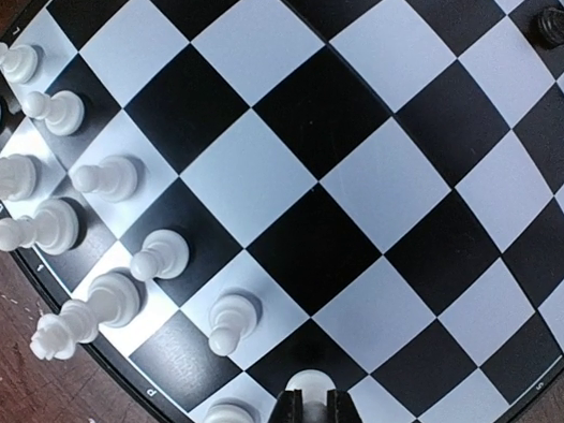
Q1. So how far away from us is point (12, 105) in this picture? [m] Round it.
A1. 0.11

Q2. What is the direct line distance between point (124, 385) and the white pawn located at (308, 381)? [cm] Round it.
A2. 8

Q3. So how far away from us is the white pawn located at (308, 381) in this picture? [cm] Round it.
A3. 10

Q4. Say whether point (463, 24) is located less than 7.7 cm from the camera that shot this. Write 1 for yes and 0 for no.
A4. 0

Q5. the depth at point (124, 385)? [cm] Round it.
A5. 12

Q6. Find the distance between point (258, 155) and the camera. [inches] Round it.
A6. 4

